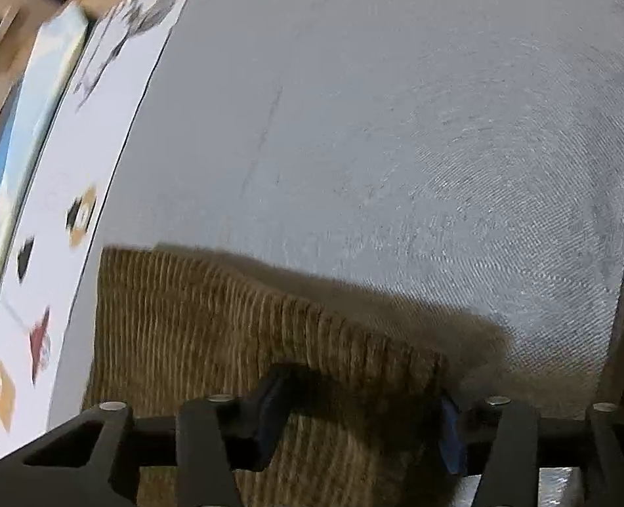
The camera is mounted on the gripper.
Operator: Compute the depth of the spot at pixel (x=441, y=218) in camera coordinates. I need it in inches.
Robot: 7.2 inches.
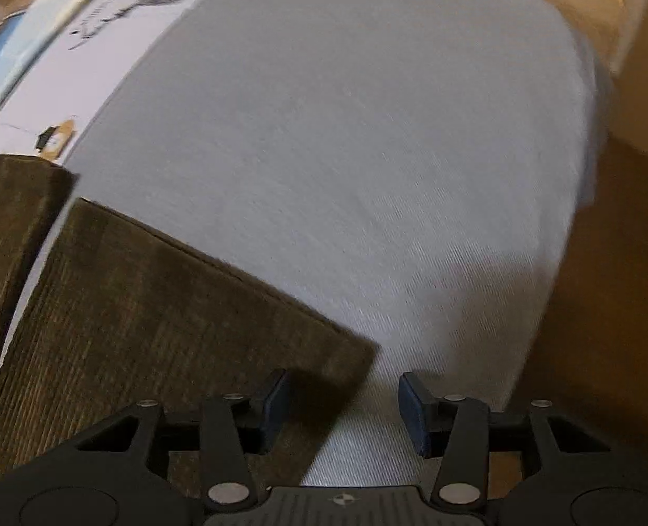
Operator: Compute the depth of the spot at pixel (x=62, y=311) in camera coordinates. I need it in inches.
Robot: 8.7 inches.
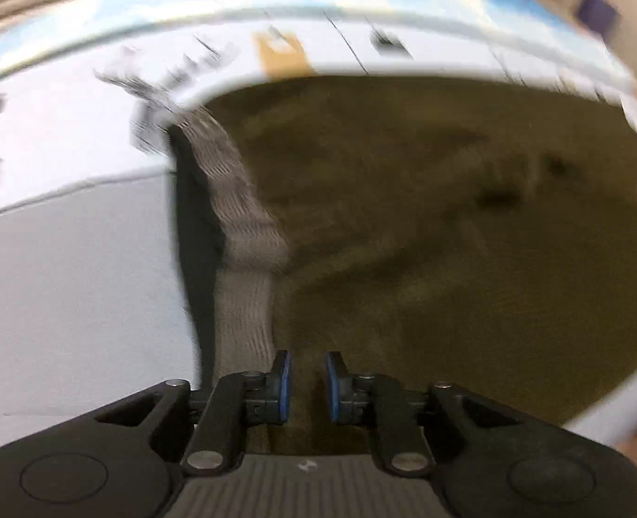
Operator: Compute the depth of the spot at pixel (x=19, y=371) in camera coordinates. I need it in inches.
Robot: 6.4 inches.
